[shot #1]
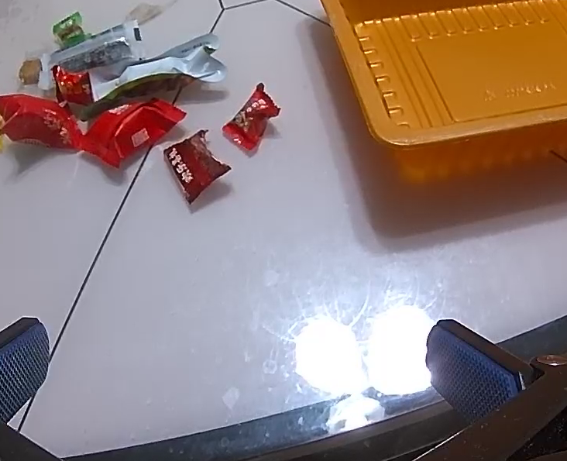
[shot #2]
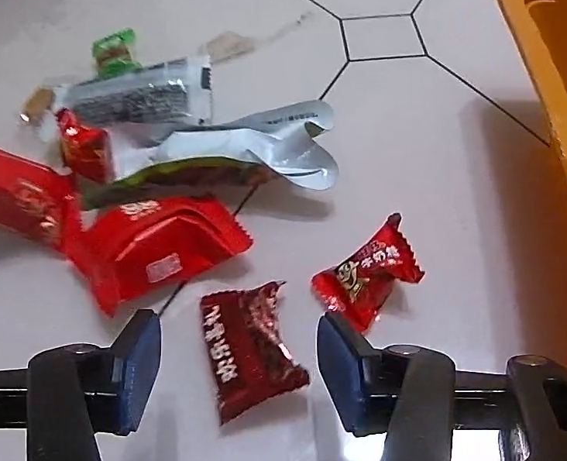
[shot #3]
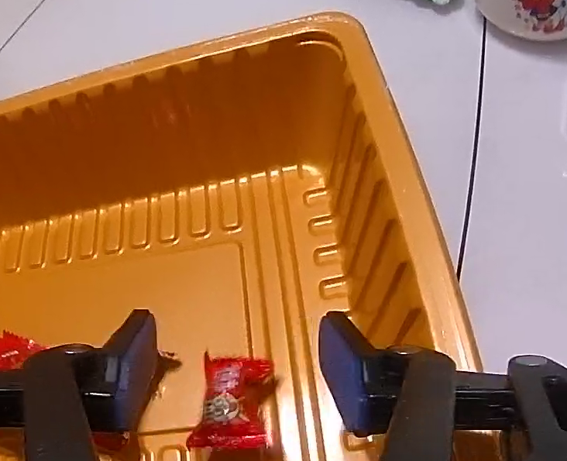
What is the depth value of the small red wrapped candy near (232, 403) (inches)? 8.2 inches.
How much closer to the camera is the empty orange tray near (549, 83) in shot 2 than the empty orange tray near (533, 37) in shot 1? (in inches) 9.4 inches.
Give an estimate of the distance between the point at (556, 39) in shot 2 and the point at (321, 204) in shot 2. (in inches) 5.3 inches.
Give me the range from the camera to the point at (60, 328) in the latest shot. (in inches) 10.1 inches.
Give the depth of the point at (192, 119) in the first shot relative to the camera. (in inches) 16.1 inches.
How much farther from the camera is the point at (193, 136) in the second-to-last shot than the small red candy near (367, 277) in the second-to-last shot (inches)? 1.8 inches.
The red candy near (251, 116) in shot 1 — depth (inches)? 15.0 inches.
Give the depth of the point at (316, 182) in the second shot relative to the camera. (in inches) 9.2 inches.
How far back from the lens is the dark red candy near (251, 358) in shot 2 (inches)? 7.6 inches.
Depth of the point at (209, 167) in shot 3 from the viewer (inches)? 11.1 inches.
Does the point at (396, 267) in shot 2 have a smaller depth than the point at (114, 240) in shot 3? Yes.
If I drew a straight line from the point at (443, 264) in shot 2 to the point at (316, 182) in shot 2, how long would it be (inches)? 2.4 inches.
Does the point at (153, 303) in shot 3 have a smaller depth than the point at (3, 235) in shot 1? Yes.
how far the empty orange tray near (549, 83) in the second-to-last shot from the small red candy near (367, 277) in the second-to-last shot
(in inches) 3.7 inches.
